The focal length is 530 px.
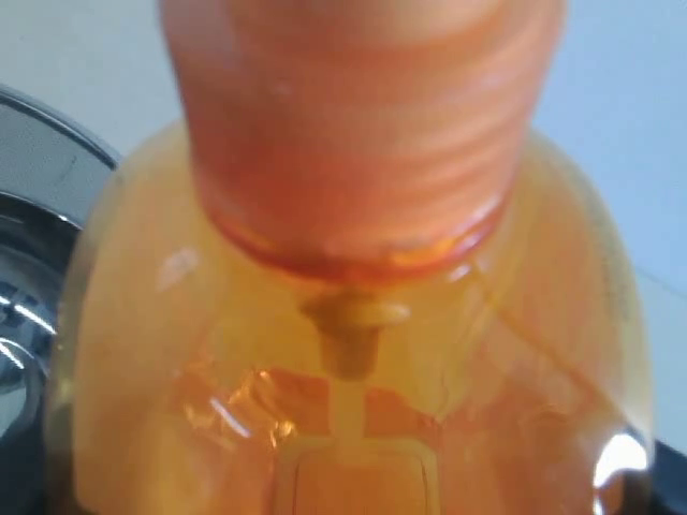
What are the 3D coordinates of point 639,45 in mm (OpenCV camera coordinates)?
(193, -122, 347)

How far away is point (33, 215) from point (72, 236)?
0.014 m

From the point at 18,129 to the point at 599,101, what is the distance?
1.192ft

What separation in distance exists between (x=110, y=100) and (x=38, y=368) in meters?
0.194

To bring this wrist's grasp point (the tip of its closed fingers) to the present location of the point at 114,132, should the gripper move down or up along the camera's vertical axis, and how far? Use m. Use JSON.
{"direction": "up", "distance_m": 0.091}

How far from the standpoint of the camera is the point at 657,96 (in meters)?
0.370

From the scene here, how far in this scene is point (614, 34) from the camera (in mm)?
347

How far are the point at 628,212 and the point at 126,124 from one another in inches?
15.58

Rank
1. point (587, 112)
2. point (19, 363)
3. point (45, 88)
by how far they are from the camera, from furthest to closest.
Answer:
point (587, 112)
point (45, 88)
point (19, 363)

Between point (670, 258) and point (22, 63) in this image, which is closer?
point (22, 63)

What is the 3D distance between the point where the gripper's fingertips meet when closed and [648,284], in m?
0.406

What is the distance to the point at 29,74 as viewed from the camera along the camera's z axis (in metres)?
0.311

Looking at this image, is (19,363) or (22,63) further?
(22,63)

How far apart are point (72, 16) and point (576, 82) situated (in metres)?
0.348

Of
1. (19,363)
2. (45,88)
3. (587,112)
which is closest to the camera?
(19,363)

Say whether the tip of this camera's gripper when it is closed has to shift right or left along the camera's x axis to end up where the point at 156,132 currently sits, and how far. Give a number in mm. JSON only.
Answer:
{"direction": "left", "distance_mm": 114}

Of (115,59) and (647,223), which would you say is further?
(647,223)

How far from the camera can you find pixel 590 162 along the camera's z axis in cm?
42.6

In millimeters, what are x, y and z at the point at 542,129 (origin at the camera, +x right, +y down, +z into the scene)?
(157, -82, 417)

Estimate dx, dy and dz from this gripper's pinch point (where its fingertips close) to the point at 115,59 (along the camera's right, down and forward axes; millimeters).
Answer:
(-147, -145, 227)

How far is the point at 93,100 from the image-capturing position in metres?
0.320

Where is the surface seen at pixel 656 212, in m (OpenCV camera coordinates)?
(0.259, -0.017, 0.441)

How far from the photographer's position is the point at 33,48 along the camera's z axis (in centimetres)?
32.3

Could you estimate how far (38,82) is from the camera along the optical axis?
1.020ft

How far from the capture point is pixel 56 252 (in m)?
0.192

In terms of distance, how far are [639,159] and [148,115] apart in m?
0.358

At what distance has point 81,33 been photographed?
348 millimetres
